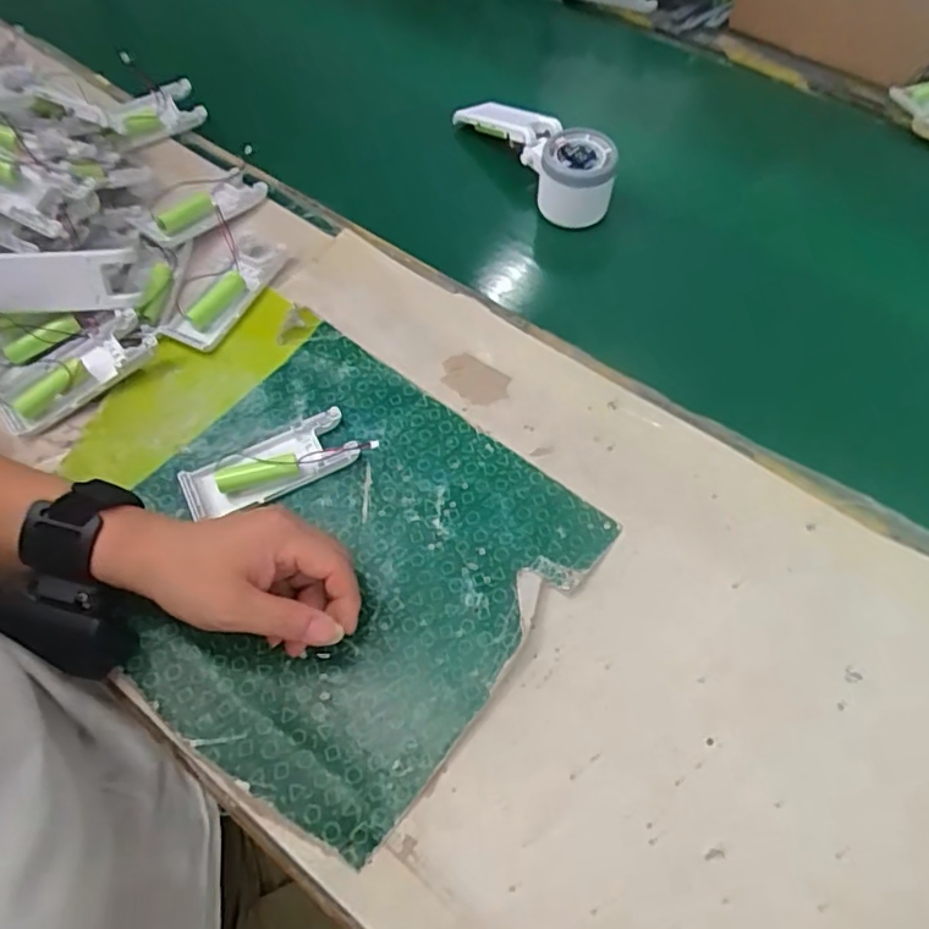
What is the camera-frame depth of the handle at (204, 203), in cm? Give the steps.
Edge pixels: (144, 237), (263, 182)
Real size across the view: about 10.2 cm
Apparent size = sqrt((263 - 144)^2 + (237 - 182)^2) = 131 px
Focal length: about 680 px
Depth = focal length * real size / apparent size = 680 * 10.2 / 131 = 52.9 cm
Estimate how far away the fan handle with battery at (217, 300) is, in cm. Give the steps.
Edge pixels: (276, 248), (190, 348)
Real size across the view: about 9.6 cm
Apparent size = sqrt((276 - 190)^2 + (348 - 248)^2) = 132 px
Depth = focal length * real size / apparent size = 680 * 9.6 / 132 = 49.5 cm
